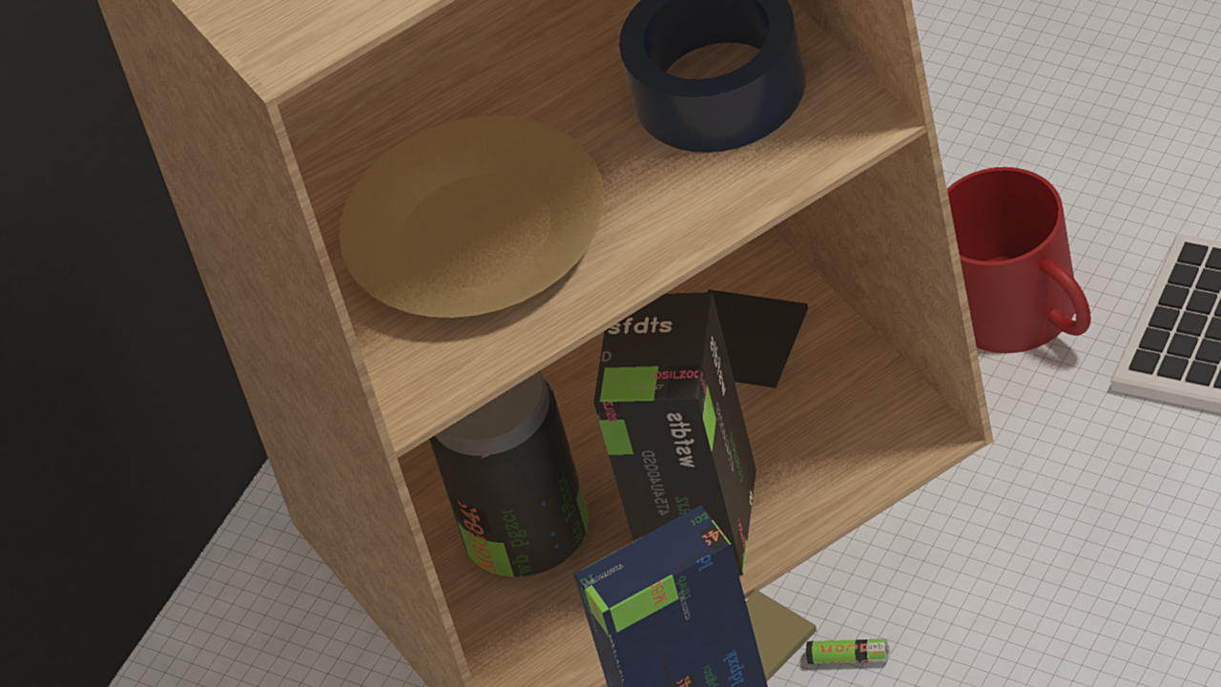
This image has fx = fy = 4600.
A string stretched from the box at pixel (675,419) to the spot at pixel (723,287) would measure 0.29 meters.
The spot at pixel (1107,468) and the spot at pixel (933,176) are 0.27 meters apart.
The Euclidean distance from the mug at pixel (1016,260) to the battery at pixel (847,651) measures 0.28 meters.
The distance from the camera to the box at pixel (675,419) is 2.79 meters.
